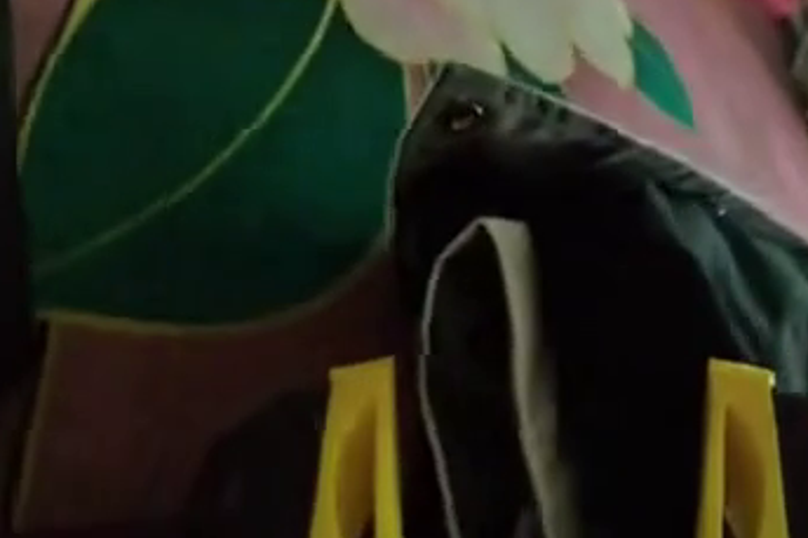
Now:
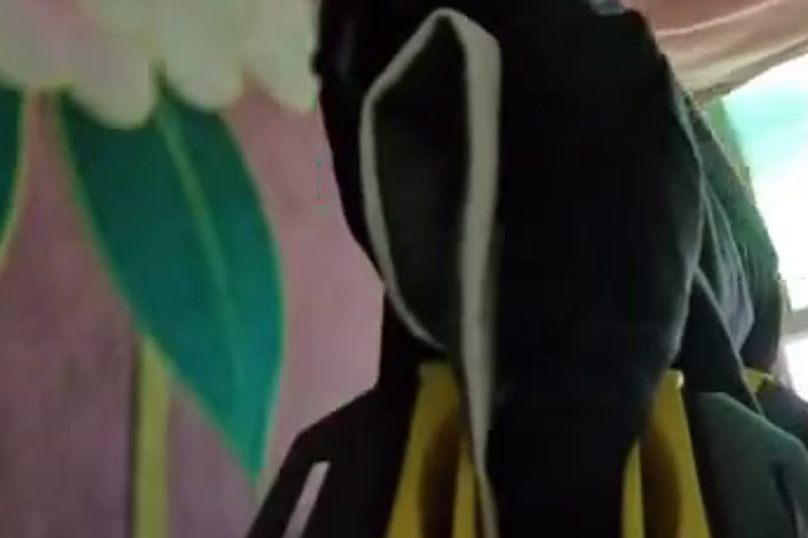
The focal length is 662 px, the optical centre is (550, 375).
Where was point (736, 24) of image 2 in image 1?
out of view
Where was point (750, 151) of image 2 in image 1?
out of view
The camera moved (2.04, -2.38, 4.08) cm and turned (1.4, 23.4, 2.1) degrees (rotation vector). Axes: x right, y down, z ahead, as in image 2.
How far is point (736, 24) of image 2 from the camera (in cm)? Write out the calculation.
In image 1: out of view, so can't triangulate
Depth ~ 130.6 cm
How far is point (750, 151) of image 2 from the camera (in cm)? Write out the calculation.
In image 1: out of view, so can't triangulate
Depth ~ 174.0 cm
